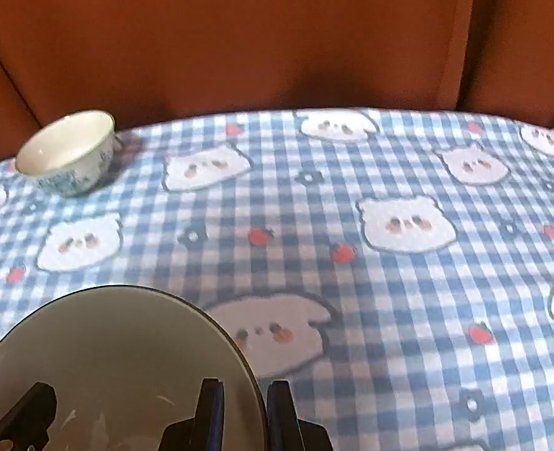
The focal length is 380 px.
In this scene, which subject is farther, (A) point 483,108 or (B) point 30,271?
(A) point 483,108

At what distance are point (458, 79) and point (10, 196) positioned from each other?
2.090 feet

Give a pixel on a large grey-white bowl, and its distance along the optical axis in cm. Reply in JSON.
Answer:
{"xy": [121, 355], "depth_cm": 14.5}

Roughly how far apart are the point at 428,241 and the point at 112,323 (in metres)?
0.304

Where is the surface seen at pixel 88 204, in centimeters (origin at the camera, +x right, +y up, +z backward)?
(-21.7, 3.2, -40.7)

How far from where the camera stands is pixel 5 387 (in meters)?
0.117

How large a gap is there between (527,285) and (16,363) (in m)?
0.403

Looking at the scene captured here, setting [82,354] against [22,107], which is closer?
[82,354]

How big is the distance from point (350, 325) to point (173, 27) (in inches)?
15.24

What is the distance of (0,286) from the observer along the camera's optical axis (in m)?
0.326

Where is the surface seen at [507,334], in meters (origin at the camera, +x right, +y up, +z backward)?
(0.203, -0.084, -0.280)

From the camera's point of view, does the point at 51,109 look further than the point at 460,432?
Yes

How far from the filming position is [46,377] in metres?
0.132

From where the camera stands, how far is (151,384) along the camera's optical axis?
0.473ft

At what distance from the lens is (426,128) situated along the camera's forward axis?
488 mm

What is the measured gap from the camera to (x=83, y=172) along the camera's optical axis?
369mm

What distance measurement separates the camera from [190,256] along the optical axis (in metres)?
0.345

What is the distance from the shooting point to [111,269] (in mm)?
336
